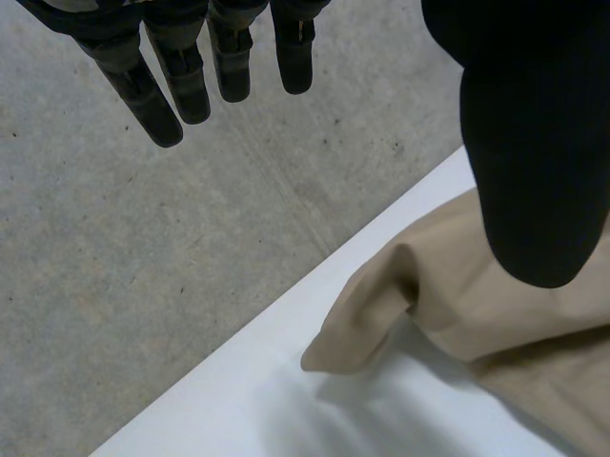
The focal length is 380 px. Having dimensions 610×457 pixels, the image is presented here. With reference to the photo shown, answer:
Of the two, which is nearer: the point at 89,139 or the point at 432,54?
the point at 89,139

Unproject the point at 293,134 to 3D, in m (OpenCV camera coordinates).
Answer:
(-0.020, -0.150, 0.578)

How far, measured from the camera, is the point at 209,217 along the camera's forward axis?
0.535m

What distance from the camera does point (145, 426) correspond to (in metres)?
0.459

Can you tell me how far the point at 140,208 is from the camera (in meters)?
0.500

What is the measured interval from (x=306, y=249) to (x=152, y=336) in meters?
0.254

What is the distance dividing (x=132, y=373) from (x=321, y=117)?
1.524 ft

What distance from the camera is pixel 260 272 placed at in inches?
22.34

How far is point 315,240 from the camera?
599 millimetres

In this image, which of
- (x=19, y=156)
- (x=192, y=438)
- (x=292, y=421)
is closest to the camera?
(x=292, y=421)

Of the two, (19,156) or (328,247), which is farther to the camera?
(328,247)

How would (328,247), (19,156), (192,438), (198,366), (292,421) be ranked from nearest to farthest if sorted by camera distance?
(292,421) < (192,438) < (19,156) < (198,366) < (328,247)

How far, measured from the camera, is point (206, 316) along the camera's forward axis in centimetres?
53.9

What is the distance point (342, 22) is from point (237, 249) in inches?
15.79

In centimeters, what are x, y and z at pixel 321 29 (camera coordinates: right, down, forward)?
(2.5, -32.0, 58.7)

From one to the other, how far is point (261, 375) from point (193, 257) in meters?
0.202

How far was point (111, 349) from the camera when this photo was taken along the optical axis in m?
0.493

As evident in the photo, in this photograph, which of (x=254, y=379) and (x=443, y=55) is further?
(x=443, y=55)

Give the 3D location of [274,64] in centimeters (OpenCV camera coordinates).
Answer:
(-4.6, -25.2, 56.0)

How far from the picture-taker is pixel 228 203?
545mm

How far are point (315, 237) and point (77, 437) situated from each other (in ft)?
1.379

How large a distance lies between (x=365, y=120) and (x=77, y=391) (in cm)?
57.6

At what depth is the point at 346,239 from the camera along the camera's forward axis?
620 mm
